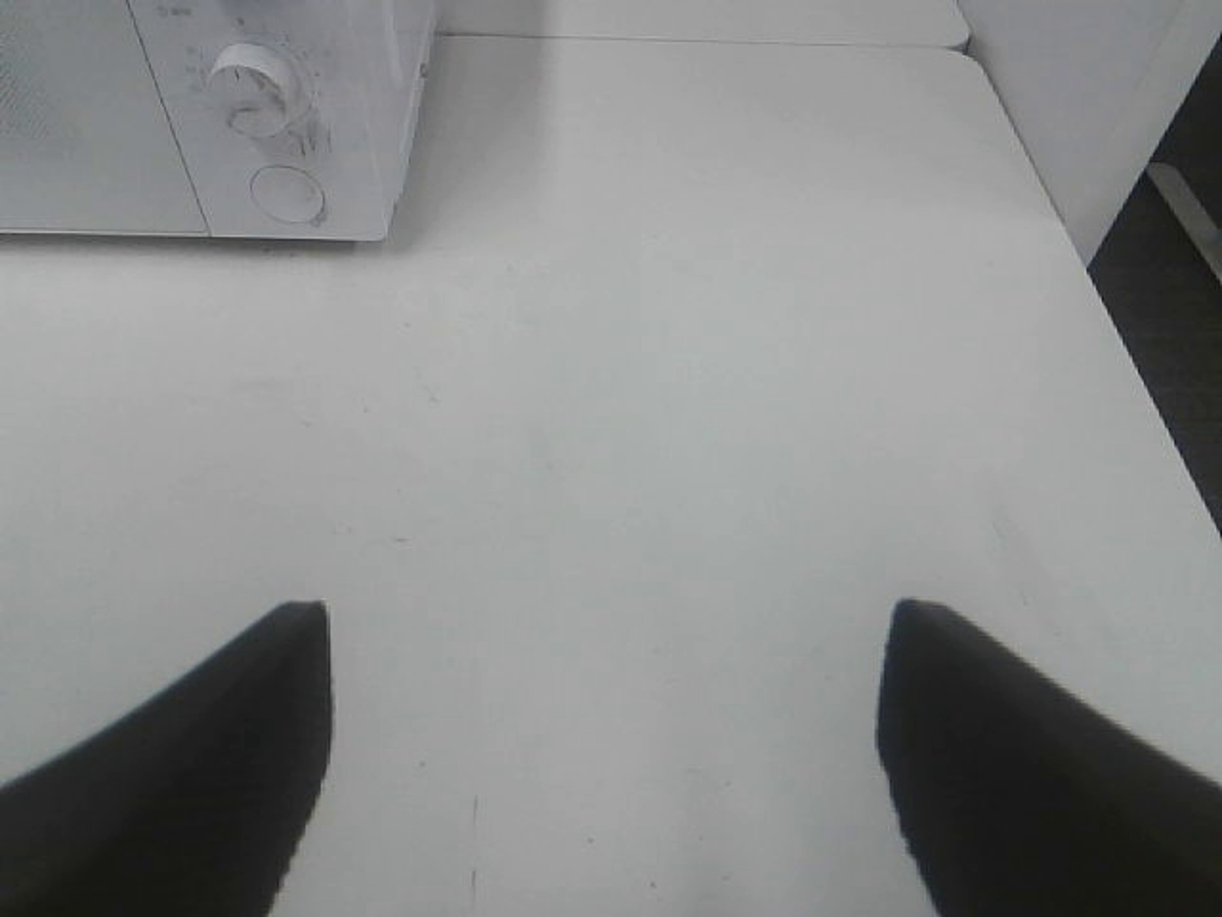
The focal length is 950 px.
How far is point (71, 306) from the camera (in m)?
0.49
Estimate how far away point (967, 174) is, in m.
0.60
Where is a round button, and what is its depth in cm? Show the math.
Position in the image: (287, 191)
Opposite edges: (252, 194), (323, 194)
Size in pixels = 323 − 252 = 71 px
Real size ≈ 3.5 cm
Distance from the camera = focal length × real size ÷ size in pixels = 950 × 3.5 ÷ 71 = 46.8 cm
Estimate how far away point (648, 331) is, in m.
0.50
